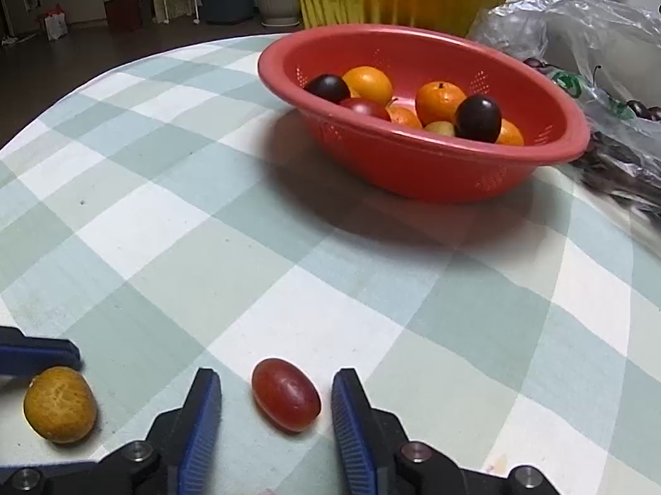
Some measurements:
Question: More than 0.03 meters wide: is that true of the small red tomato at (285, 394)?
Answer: Nope

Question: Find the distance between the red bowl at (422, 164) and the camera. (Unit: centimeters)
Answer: 15.3 centimeters

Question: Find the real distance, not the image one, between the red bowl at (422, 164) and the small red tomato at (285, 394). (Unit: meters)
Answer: 0.111 meters

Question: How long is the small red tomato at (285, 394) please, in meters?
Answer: 0.026 meters

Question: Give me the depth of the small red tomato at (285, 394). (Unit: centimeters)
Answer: 11.6 centimeters

